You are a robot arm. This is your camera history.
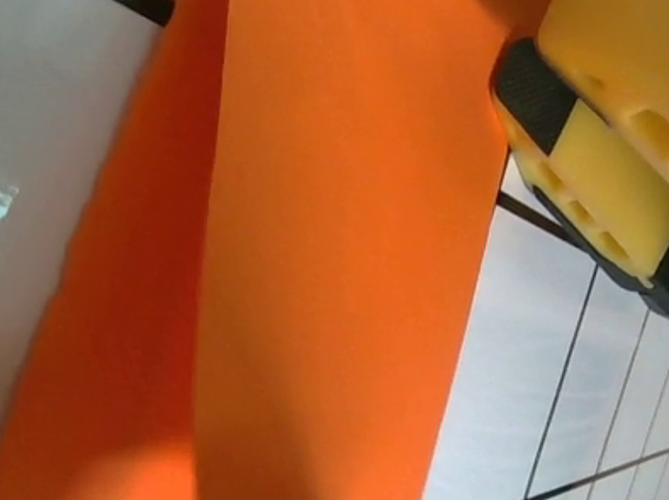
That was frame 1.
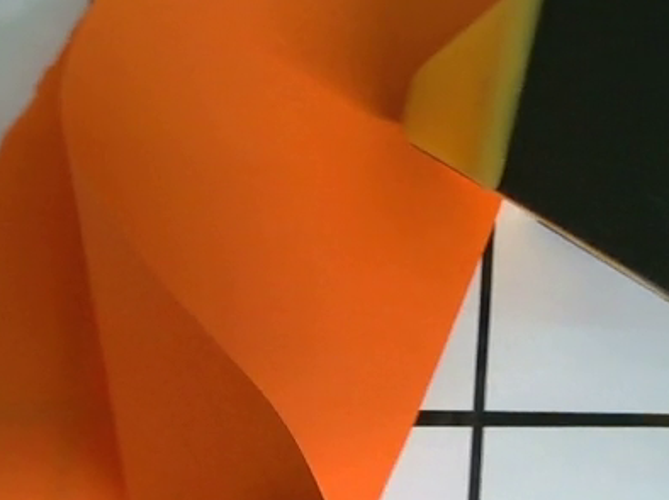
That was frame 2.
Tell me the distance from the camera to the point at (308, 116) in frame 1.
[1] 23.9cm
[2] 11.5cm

[2]

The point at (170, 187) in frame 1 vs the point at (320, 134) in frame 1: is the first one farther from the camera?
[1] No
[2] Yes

[1]

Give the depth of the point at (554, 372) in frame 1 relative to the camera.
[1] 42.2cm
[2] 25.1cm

[2]

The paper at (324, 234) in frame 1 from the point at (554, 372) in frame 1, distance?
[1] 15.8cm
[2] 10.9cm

[1]

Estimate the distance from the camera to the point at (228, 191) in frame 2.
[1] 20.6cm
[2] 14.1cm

[2]

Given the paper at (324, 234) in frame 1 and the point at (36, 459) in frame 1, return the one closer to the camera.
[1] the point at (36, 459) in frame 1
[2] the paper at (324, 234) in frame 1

[1]

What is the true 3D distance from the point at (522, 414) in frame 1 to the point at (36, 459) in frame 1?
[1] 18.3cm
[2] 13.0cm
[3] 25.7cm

[1]

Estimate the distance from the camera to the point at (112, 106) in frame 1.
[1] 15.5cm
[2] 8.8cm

[2]

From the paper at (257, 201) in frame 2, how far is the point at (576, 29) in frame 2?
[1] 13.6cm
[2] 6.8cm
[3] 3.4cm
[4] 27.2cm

[2]

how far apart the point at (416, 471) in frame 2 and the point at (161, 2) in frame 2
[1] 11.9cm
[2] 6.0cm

[1]

